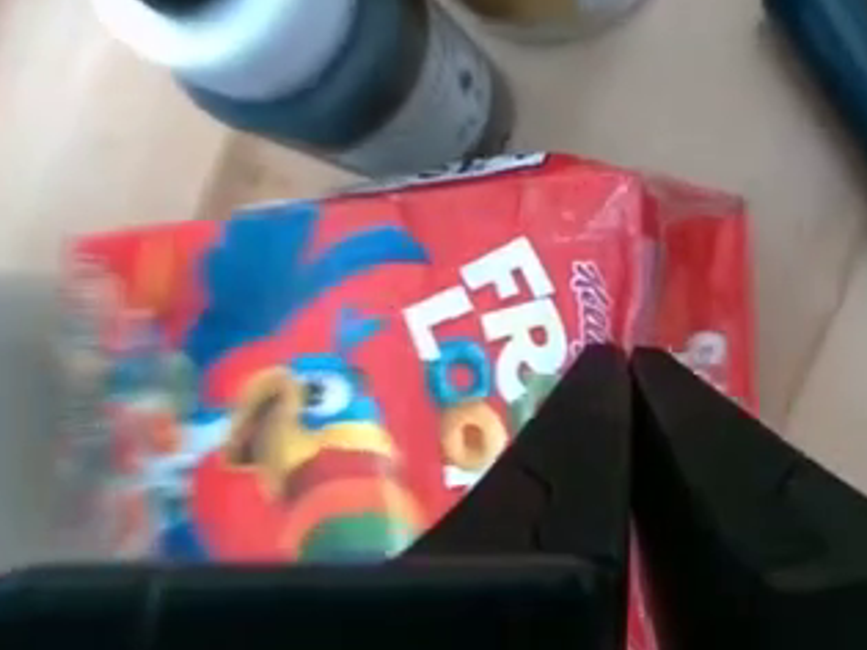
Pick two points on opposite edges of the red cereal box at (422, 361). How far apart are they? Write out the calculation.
Real span ≈ 11.8 cm
Edge pixels: (82, 427), (747, 299)
Span in pixels = √((747 - 82)² + (427 - 299)²) = 677 px
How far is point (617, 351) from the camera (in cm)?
10.6
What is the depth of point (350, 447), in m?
0.134
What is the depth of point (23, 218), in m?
0.216
